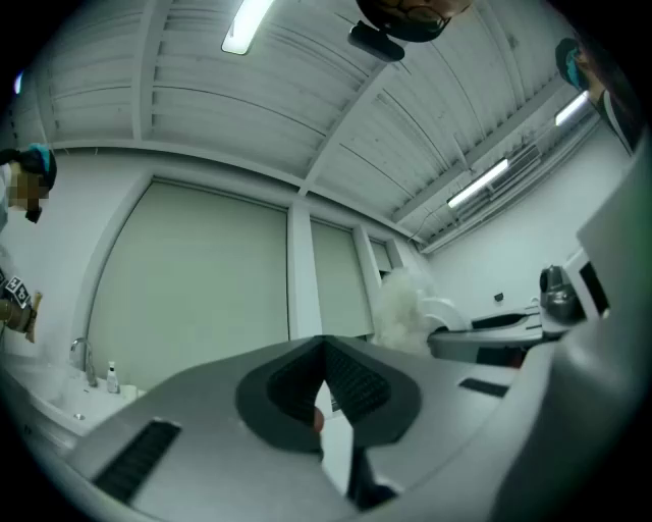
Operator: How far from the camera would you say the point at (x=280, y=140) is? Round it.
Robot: That's 107 cm.
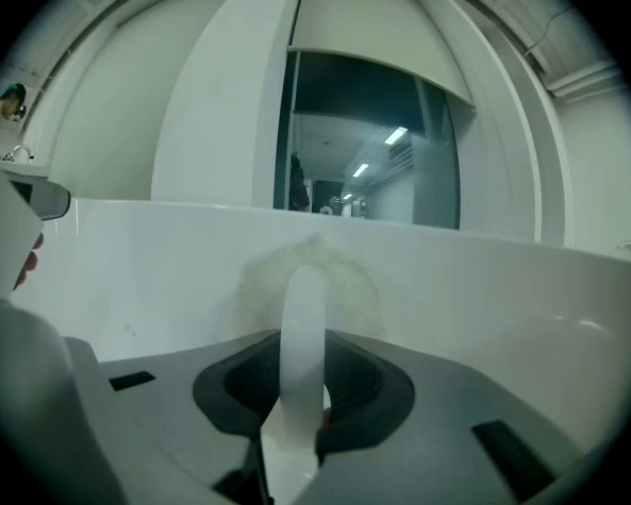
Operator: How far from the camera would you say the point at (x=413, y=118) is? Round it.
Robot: That's 75 cm.
